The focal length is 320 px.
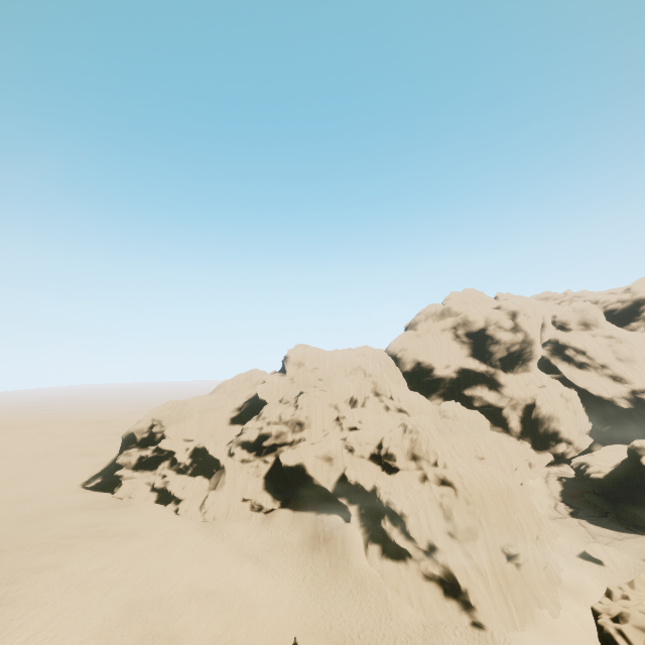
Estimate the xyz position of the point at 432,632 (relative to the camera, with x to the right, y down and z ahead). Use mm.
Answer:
(8726, 24504, 25500)

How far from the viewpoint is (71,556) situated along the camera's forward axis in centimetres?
3162

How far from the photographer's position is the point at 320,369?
232 feet

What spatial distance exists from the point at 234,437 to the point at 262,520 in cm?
1645

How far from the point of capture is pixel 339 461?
46.4m

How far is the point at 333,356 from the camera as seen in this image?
7444cm

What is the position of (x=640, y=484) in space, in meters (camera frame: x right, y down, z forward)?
(47.63, 24.23, 48.31)

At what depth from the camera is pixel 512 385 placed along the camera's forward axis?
249 ft

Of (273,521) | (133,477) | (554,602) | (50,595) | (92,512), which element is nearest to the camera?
(50,595)

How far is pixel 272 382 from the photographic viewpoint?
68.8 m

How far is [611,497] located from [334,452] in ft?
146

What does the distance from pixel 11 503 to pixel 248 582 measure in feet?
194

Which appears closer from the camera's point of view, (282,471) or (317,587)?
(317,587)

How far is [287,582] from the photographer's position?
3188 centimetres

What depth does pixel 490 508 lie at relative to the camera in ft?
108

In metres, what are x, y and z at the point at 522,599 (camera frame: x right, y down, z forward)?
(17.44, 24.11, 28.11)

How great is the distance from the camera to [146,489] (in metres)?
57.8

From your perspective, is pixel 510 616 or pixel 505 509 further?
pixel 505 509

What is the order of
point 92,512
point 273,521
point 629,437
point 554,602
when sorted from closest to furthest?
point 554,602
point 273,521
point 92,512
point 629,437

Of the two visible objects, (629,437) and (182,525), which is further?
(629,437)

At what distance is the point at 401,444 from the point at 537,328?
56.2 m

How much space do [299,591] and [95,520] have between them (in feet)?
111

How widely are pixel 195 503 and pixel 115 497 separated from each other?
20.7 metres
